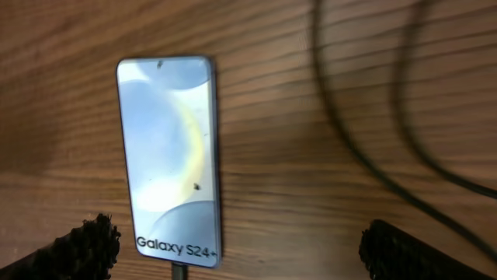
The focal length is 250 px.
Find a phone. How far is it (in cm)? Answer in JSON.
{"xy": [166, 85], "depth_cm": 17.4}
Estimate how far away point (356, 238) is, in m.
0.17
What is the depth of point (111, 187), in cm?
21.4
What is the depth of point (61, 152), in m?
0.22
